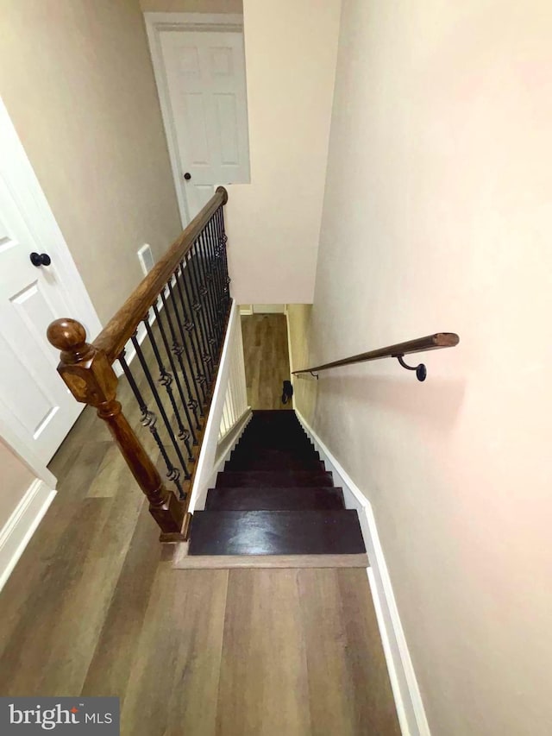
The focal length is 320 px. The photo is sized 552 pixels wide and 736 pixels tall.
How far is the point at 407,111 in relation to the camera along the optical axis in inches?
36.7

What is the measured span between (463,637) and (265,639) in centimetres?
66

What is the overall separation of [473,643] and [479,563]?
0.60ft

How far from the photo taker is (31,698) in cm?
98

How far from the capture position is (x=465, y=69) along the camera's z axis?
64cm

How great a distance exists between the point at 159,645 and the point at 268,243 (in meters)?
2.56

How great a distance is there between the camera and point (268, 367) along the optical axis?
5566 mm

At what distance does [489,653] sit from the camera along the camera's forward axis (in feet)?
2.01

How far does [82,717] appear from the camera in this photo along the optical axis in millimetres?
951

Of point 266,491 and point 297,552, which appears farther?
point 266,491

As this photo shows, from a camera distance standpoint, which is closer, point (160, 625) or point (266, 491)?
point (160, 625)

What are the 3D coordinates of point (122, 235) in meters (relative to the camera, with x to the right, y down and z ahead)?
(-1.19, -1.03, 2.46)

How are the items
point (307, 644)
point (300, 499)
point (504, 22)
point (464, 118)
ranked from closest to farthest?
point (504, 22) < point (464, 118) < point (307, 644) < point (300, 499)

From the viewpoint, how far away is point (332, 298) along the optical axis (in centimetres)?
222

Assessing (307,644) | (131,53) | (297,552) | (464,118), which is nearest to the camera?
(464,118)

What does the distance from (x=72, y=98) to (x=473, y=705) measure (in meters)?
3.07

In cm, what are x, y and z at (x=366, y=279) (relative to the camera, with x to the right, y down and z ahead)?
(39, -38, 138)

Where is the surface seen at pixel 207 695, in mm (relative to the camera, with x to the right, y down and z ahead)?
(-207, 984, 958)

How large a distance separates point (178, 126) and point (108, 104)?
123 centimetres

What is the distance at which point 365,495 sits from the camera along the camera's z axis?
137 cm

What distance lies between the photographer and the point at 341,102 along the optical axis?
1794 millimetres

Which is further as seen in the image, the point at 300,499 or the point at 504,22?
the point at 300,499

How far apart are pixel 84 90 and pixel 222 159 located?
1.71 metres
